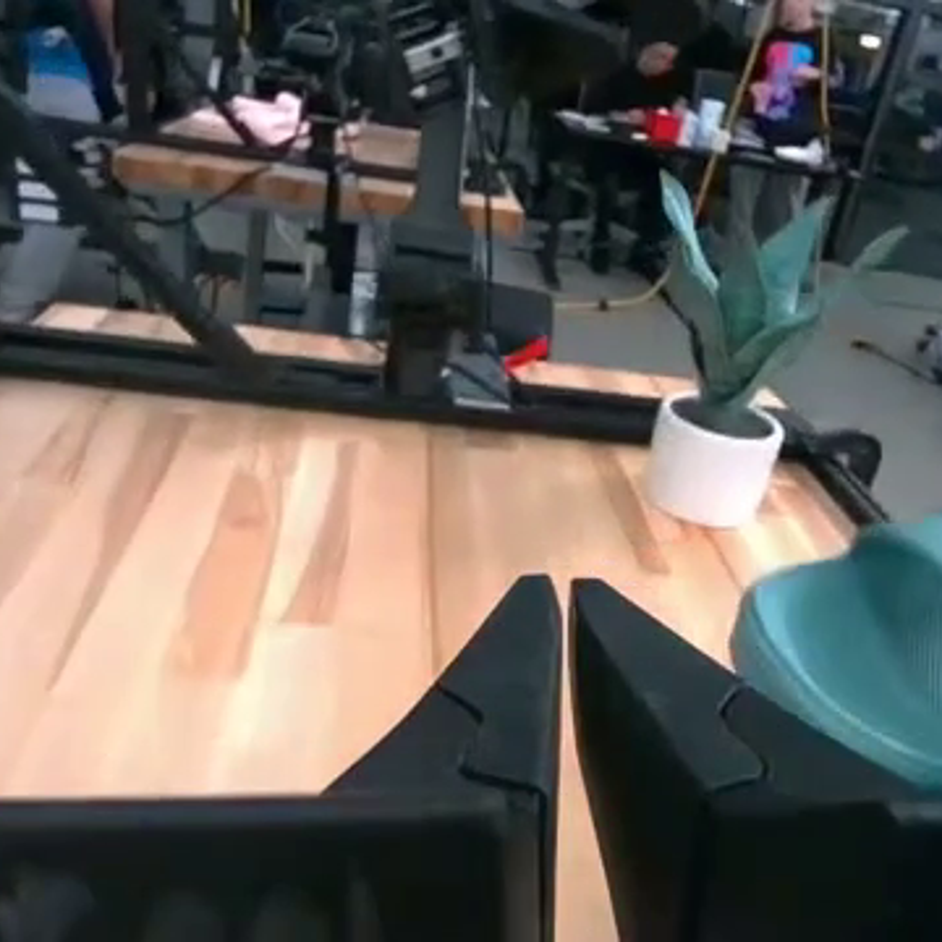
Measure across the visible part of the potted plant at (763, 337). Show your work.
Real size ≈ 21.7 cm
Edge pixels: (735, 524), (779, 234)
Apparent size = √((779 − 735)² + (524 − 234)²) = 293 px
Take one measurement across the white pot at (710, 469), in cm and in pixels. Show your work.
Real size ≈ 9.3 cm
Edge pixels: (652, 447), (771, 478)
Apparent size = √((771 − 652)² + (478 − 447)²) = 123 px
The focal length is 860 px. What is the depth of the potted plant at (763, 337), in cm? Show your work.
Distance = focal length × real size / apparent size = 860 × 21.7 / 293 = 63.7 cm
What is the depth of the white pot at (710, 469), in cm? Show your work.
Distance = focal length × real size / apparent size = 860 × 9.3 / 123 = 65.0 cm
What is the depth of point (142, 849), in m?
0.036
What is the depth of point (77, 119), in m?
1.753
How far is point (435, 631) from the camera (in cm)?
49.2
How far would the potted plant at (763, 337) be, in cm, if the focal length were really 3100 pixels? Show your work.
Distance = focal length × real size / apparent size = 3100 × 21.7 / 293 = 229.6 cm
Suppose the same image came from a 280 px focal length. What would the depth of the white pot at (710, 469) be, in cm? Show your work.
Distance = focal length × real size / apparent size = 280 × 9.3 / 123 = 21.2 cm
